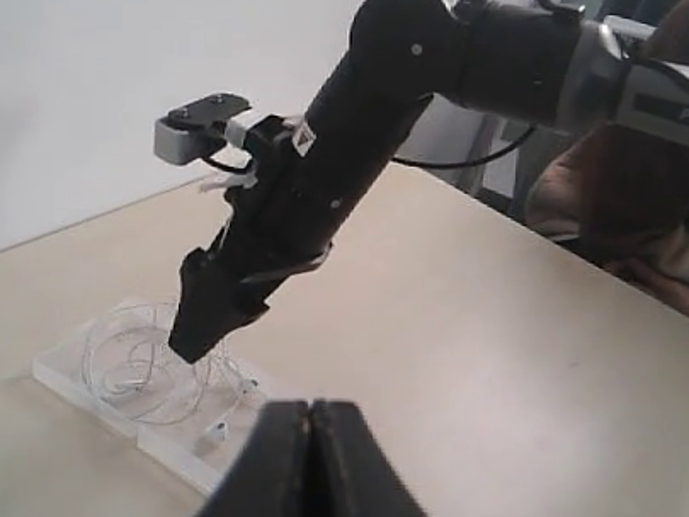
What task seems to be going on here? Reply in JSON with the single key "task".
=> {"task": "handling a thin coiled cable in a shallow case"}
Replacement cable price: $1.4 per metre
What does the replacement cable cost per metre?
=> $1.4 per metre
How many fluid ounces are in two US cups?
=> Two US cups equal 16 US fluid ounces.
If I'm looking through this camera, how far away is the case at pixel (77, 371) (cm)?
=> 60.6 centimeters
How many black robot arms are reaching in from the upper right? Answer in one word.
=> One
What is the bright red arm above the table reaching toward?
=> The arm is black, not red; it reaches toward a shallow case.
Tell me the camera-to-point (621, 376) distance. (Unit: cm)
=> 79.2 centimeters
